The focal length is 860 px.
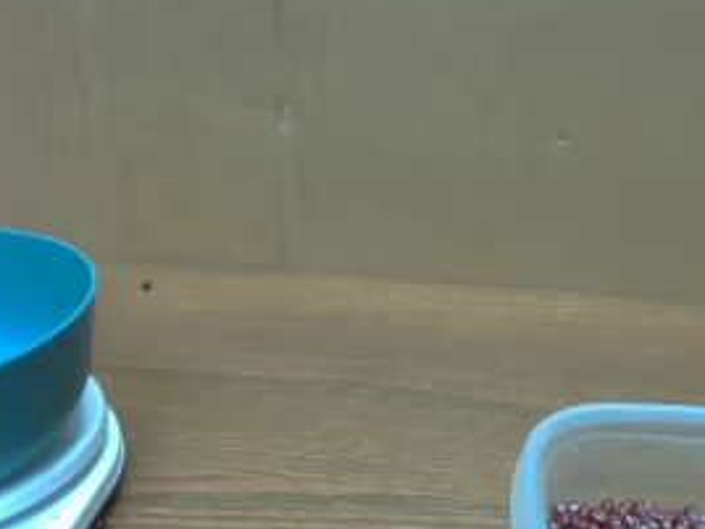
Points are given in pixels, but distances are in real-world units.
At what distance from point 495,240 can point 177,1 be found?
271 millimetres

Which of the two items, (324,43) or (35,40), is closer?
(324,43)

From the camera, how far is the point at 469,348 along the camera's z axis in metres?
0.534

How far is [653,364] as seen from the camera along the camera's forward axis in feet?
1.684

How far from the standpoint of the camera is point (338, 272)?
64.4cm

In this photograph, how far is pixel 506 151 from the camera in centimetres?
58.4

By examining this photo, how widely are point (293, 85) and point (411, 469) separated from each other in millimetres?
294

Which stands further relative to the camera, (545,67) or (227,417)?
(545,67)

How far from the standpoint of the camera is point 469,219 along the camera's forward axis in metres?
0.608

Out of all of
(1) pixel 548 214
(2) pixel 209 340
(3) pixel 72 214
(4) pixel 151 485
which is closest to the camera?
(4) pixel 151 485

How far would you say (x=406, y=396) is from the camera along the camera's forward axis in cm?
48.4

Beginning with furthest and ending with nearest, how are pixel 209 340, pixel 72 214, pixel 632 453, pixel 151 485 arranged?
1. pixel 72 214
2. pixel 209 340
3. pixel 151 485
4. pixel 632 453

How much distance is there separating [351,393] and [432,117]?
0.207 m

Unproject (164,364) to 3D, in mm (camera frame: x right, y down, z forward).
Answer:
(-111, 60, 520)

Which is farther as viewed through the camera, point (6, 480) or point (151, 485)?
point (151, 485)

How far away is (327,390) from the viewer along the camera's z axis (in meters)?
0.491

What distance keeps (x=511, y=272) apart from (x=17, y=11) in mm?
389

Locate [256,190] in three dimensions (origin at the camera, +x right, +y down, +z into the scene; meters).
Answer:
(-0.068, -0.053, 0.632)

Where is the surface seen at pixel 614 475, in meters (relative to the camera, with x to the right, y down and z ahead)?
(0.106, 0.085, 0.335)

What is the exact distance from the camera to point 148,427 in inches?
18.07

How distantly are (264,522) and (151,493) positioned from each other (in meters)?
0.059

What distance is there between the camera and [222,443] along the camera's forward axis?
44.2 centimetres

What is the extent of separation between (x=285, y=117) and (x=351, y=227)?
0.297 ft
